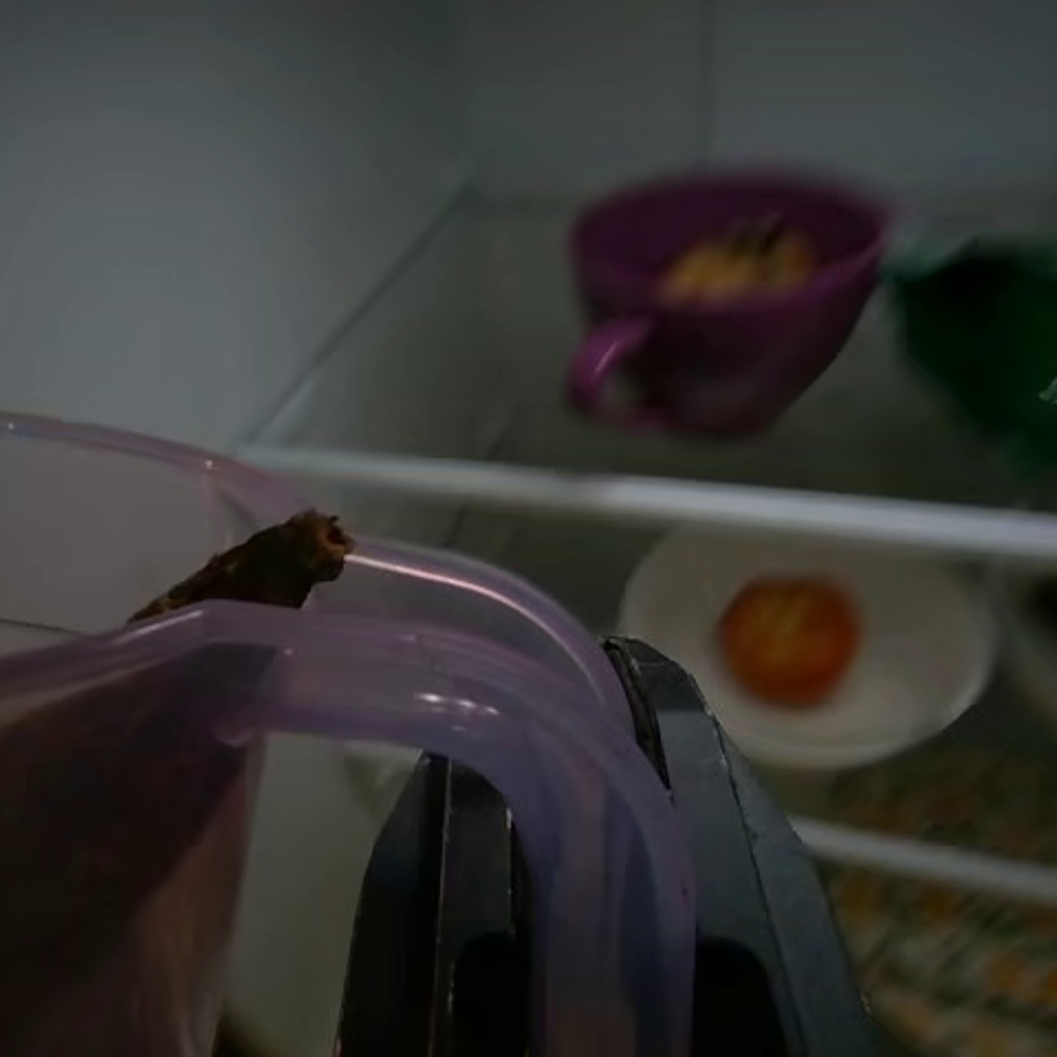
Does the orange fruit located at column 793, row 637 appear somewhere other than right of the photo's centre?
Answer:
no
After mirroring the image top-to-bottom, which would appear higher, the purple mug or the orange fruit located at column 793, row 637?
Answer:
the orange fruit
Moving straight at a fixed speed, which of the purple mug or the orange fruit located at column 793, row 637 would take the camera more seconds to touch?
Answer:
the orange fruit
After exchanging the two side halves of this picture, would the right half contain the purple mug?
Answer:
no
